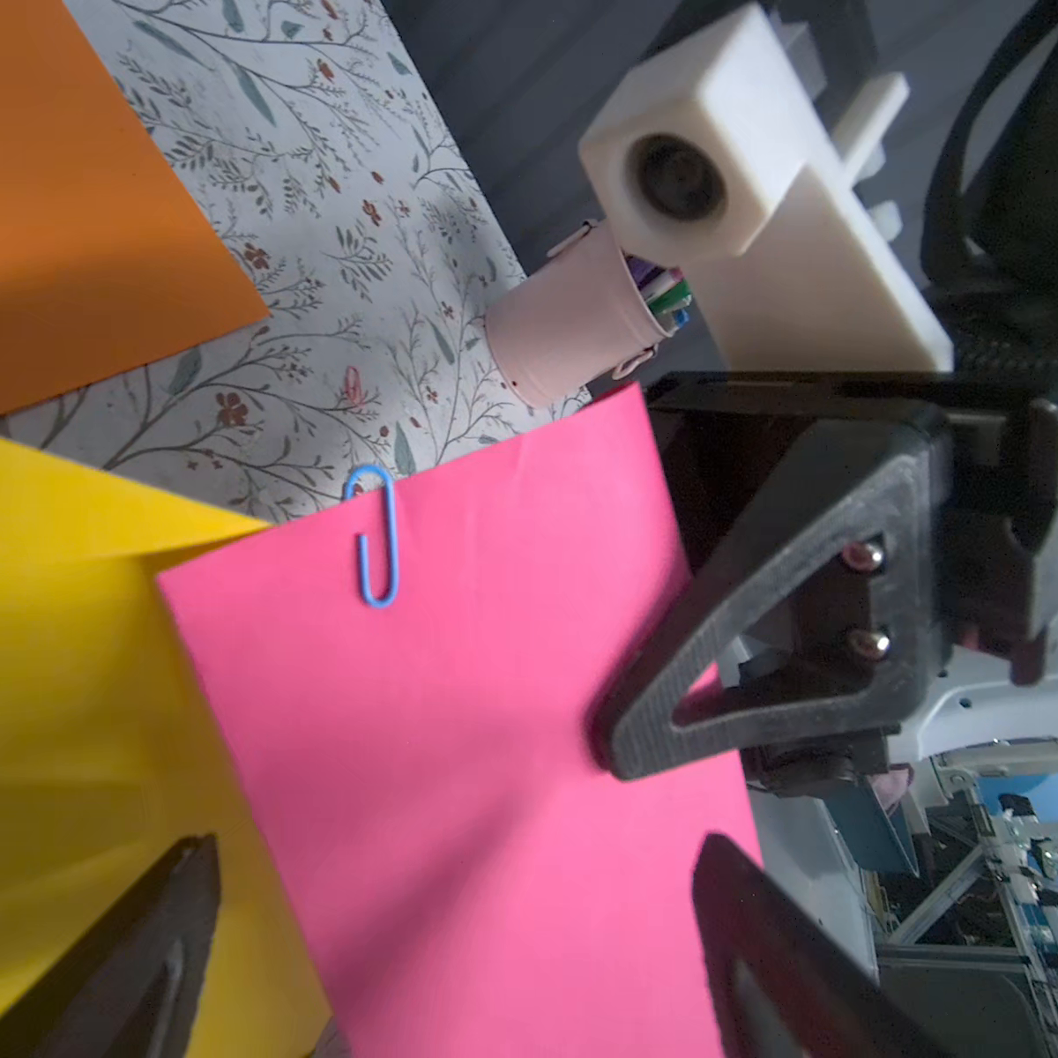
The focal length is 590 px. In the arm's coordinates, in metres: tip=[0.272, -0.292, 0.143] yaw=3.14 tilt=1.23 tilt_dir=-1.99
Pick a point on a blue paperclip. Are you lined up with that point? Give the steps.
Blue paperclip: pixel (376, 535)
Going straight down, the gripper lands at: (400, 868)
Gap right in the picture ≈ -0.026 m
Gap up in the picture ≈ 0.043 m
Picture right, in the arm's axes = (cos(yaw), sin(yaw)) = (cos(3.14), sin(3.14)) = (-1.000, 0.002)
Picture up, in the arm's axes = (-sin(yaw), cos(yaw)) = (-0.002, -1.000)
Move = gap right * picture right + gap up * picture up = -0.026 * (-1.000, 0.002) + 0.043 * (-0.002, -1.000) = (0.026, -0.043) m
Target = tip + move = (0.272, -0.292) + (0.026, -0.043) = (0.298, -0.335) m
Length of the move = sqrt(0.026^2 + (-0.043)^2) = 0.050 m
Lined up (within 0.02 m)? 0.050 >= 0.02, so no
